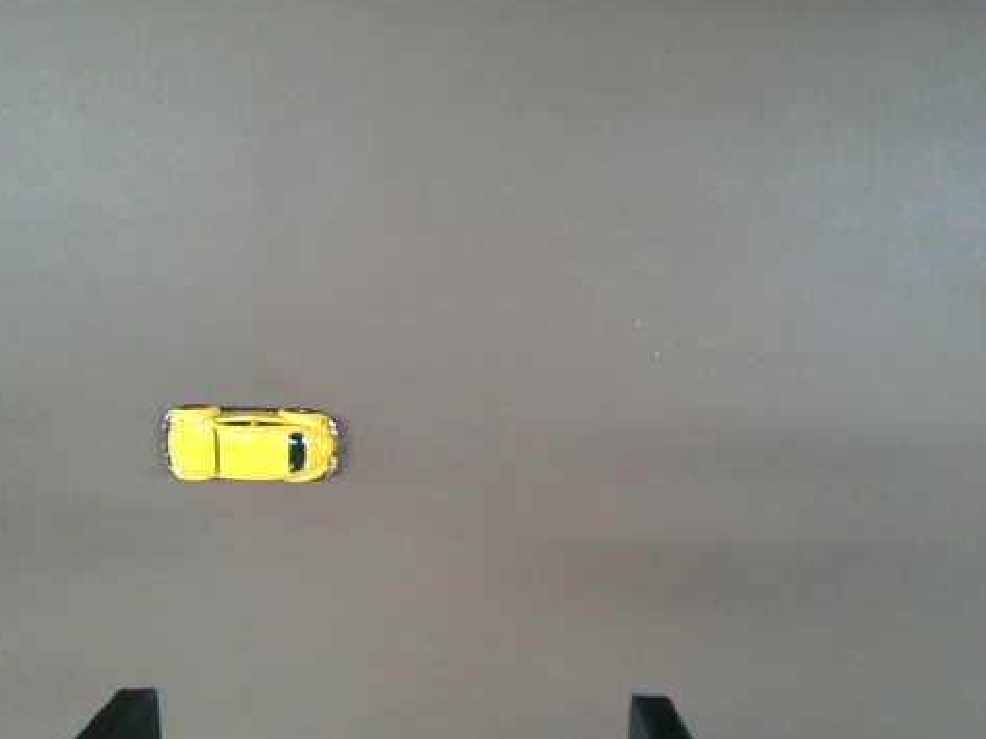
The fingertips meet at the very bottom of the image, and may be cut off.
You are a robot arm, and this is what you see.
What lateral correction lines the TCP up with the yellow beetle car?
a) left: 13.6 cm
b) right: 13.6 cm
a

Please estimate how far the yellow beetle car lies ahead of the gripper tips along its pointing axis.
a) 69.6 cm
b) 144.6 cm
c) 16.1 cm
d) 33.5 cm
d

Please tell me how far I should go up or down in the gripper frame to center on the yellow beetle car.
Up: 1.0 cm.

